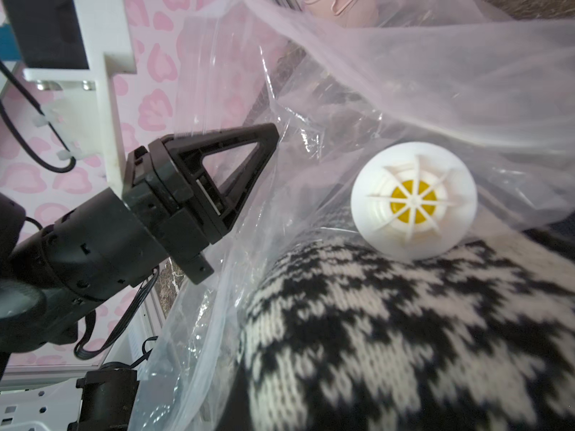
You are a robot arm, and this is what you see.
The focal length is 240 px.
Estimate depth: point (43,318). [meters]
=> About 0.118 meters
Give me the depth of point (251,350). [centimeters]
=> About 6.7 centimeters
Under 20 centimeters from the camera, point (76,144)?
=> Yes
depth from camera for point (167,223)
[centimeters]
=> About 12.0 centimeters
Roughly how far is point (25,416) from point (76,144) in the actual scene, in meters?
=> About 0.333 meters
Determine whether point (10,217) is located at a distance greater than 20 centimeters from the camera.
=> No
